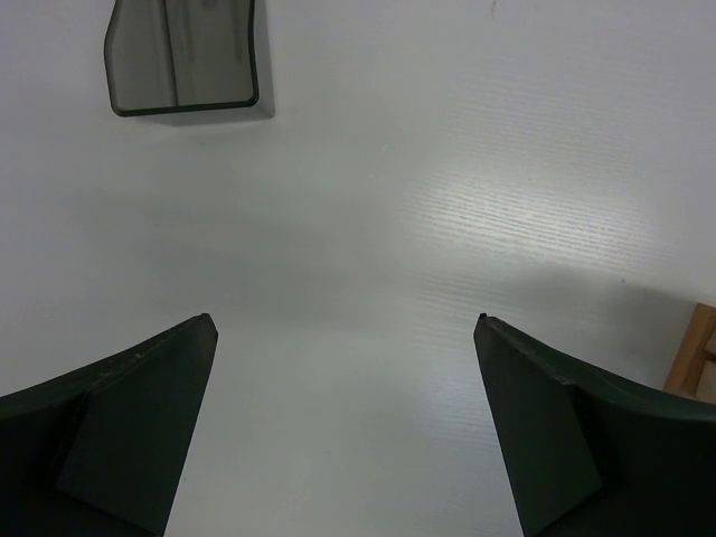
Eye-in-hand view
How big is the sideways gap from the hand to the bin seen at [185, 56], and which way? Roughly is fine. Say it as you would aloud.
Left: eleven centimetres
Check whether the tower seen at [696, 349] lies right of the TCP.
Yes
